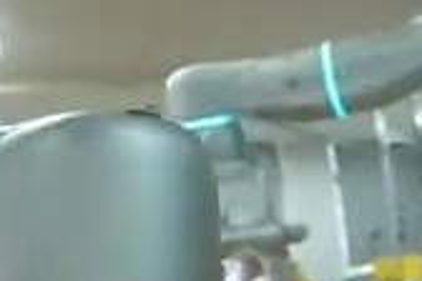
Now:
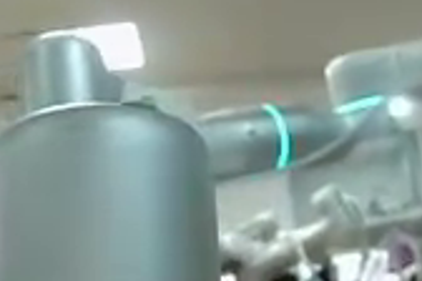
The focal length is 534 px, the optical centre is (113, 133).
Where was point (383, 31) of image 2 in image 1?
[250, 44]
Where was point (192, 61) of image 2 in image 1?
[50, 58]
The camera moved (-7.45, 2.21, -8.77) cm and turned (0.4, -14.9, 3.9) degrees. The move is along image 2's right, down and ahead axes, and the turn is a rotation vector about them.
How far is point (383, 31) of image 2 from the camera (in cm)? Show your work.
Same point in image 1: (250, 44)
Lens distortion: too large to triangulate
Depth ≈ 349.4 cm
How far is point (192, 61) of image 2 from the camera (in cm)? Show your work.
Same point in image 1: (50, 58)
Lens distortion: small
Without the rotation = (50, 58) rotated by (-0.4, 14.9, -3.9) degrees = (185, 61)
Parallax in x = 185 - 192 = -7 px, too small to triangulate
Depth ≈ 391.8 cm
